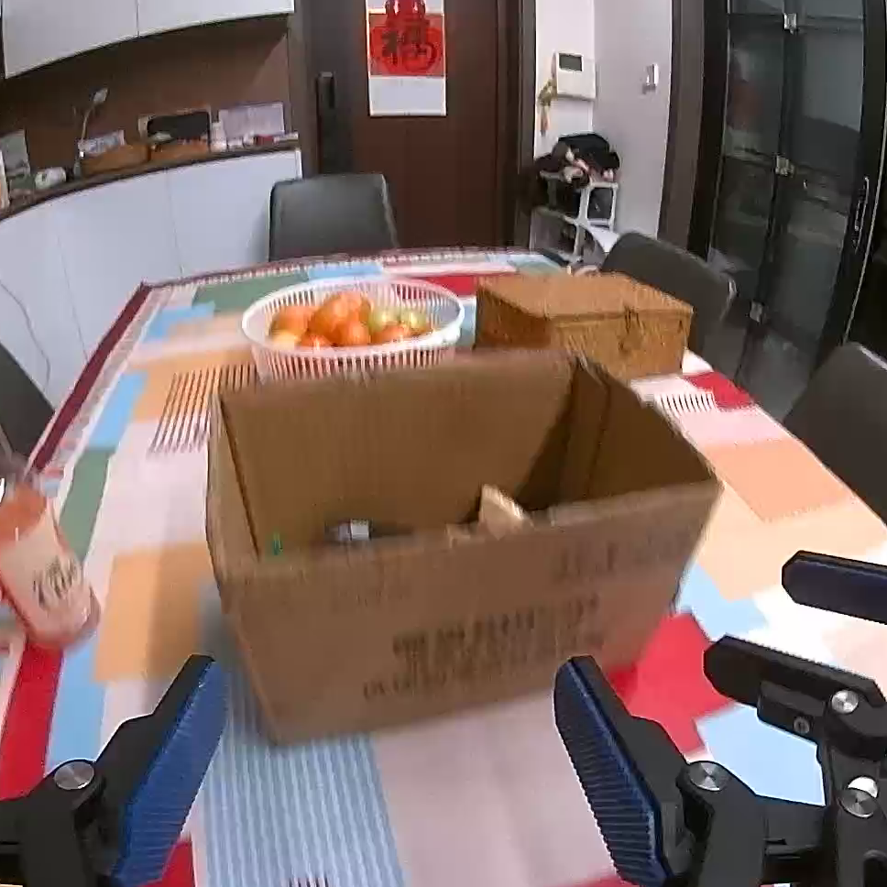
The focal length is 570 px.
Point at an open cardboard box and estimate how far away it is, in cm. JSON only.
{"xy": [451, 574], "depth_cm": 22.4}
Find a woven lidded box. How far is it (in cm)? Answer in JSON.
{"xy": [585, 322], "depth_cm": 56.9}
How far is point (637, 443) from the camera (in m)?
0.305
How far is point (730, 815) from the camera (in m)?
0.064
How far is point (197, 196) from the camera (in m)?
1.627
